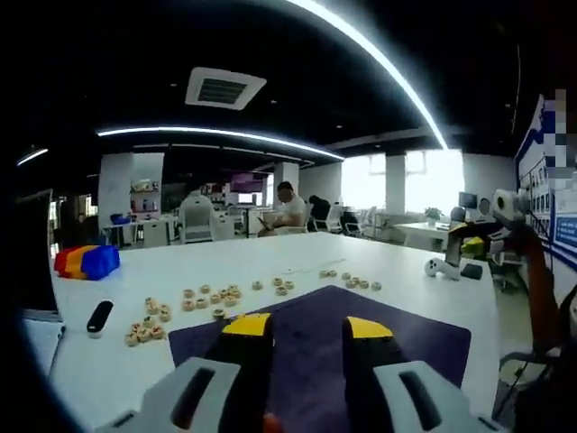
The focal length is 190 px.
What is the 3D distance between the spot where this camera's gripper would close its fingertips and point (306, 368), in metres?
0.149

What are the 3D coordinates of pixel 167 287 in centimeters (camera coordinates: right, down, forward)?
(-34.8, 14.2, 38.6)

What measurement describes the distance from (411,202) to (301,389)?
509.8 cm

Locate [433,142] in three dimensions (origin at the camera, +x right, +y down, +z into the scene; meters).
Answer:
(3.167, -2.180, 3.411)

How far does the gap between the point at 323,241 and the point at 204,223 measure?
2086 mm

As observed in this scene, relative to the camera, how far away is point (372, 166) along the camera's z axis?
198.75 inches

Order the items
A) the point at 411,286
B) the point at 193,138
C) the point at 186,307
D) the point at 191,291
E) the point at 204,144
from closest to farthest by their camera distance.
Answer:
the point at 186,307 → the point at 191,291 → the point at 411,286 → the point at 193,138 → the point at 204,144

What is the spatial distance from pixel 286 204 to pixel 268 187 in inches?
156.31

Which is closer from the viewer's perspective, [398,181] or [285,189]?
[285,189]

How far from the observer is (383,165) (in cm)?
478.8

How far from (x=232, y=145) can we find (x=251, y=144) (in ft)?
1.789

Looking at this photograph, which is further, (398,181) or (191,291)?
(398,181)

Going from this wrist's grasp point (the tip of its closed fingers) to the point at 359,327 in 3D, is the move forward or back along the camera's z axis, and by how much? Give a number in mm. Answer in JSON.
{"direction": "back", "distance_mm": 35}

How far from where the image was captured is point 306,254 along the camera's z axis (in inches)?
31.12

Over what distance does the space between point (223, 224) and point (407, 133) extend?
4.289 m

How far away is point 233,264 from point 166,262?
27.2cm

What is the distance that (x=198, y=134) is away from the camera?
3.642 m

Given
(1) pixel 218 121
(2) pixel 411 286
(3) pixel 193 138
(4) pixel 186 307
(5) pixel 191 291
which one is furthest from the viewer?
(3) pixel 193 138

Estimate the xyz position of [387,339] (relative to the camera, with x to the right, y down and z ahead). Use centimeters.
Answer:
(4.1, 5.2, 7.4)

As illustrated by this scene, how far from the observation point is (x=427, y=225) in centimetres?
263.1

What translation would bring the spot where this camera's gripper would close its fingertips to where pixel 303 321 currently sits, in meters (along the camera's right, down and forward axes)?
(0.005, 0.110, 0.192)

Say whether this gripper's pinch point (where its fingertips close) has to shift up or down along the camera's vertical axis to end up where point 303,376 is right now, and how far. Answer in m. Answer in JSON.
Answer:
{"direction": "down", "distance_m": 0.129}

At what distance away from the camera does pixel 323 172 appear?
20.974 ft

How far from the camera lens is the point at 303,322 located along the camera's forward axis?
31.4cm

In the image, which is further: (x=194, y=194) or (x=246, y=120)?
(x=246, y=120)

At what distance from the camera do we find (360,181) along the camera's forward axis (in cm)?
541.8

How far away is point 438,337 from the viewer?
225mm
